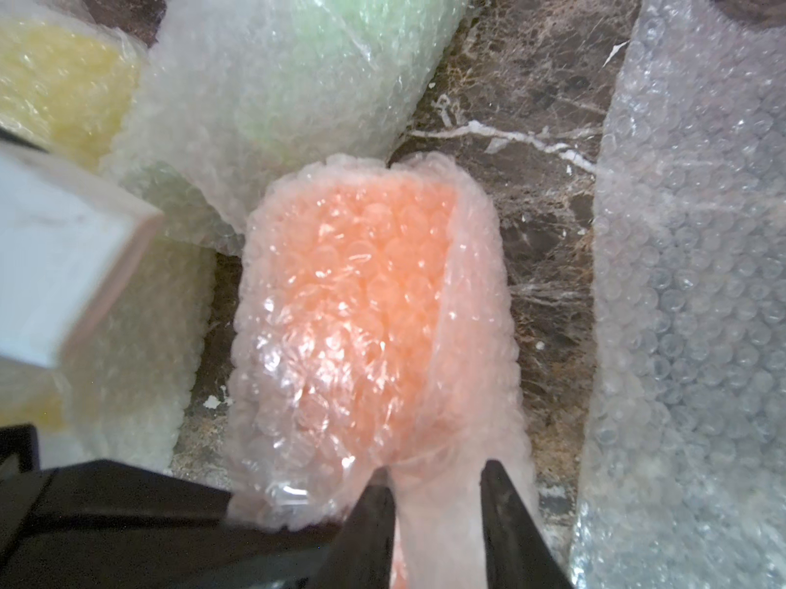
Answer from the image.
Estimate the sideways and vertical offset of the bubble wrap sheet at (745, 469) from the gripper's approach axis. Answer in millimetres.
Right by 130 millimeters, down by 38 millimeters.
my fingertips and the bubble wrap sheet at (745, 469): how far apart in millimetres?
Around 140 millimeters.
